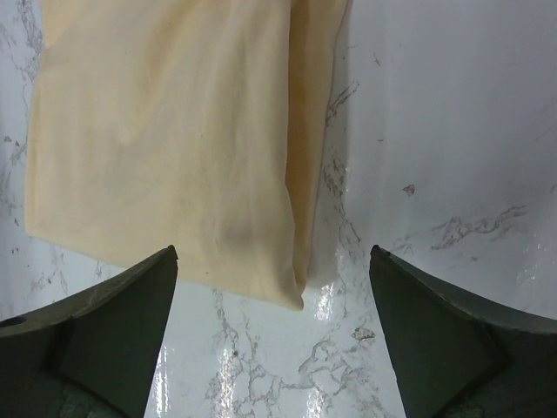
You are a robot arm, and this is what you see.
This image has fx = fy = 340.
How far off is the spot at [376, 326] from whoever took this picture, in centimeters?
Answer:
about 18.0 cm
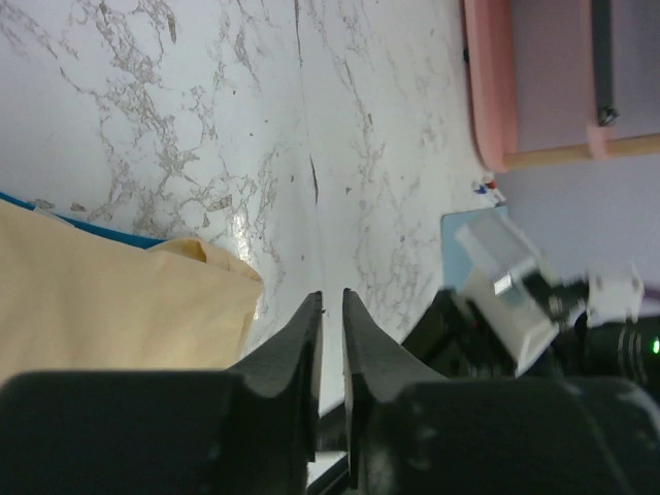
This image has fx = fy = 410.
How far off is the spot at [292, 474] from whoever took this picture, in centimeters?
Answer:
about 7.2 cm
